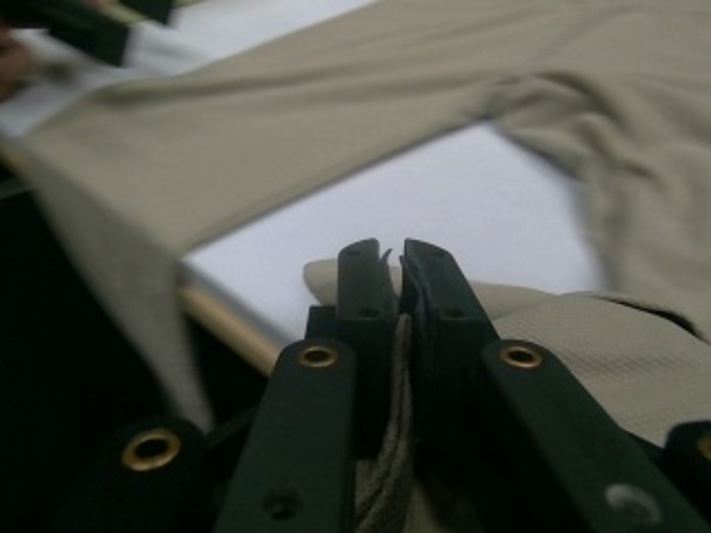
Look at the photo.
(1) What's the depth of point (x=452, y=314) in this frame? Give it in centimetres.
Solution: 8.4 cm.
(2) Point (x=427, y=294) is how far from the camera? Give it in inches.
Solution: 3.6 in.
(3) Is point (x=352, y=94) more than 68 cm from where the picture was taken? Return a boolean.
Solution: False
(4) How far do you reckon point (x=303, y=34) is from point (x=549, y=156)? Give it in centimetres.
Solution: 21.9 cm.
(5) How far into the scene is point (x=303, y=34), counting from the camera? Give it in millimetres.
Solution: 375 mm.
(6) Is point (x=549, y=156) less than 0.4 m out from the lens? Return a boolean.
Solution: True
